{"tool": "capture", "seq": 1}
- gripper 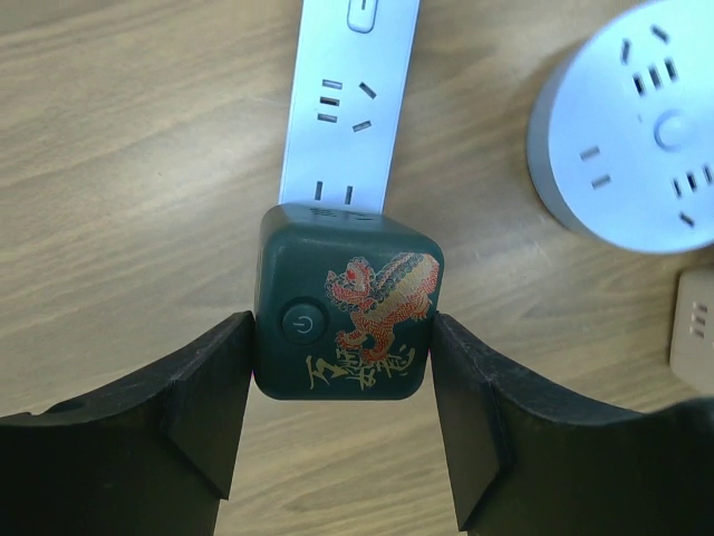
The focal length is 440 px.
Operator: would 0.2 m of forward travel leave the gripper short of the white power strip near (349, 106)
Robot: No.
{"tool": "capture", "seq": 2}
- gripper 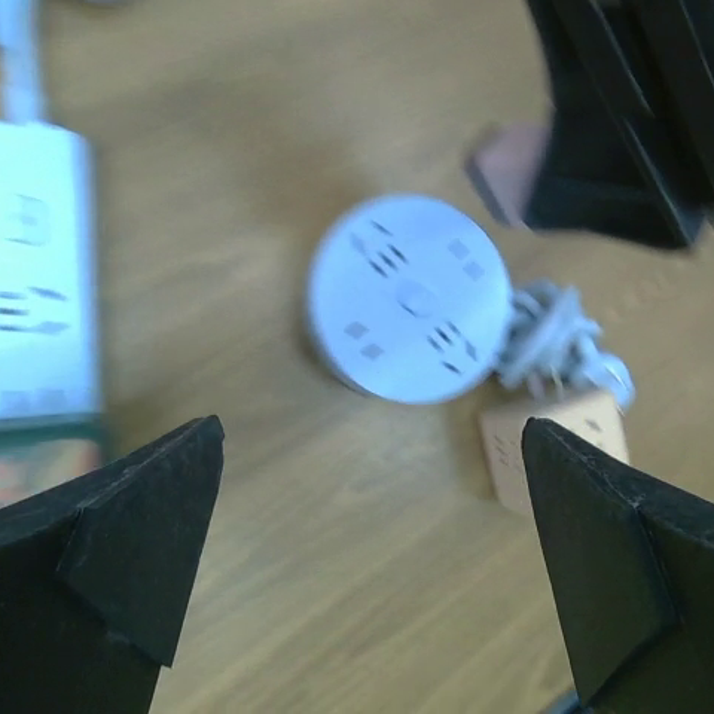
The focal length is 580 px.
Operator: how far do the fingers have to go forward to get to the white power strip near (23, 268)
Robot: 0.091 m.
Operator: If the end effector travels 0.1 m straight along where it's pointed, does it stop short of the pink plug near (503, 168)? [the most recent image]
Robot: Yes.
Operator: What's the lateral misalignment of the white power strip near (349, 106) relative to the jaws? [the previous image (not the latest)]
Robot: 0.002 m right.
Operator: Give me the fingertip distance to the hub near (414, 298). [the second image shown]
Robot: 0.141 m.
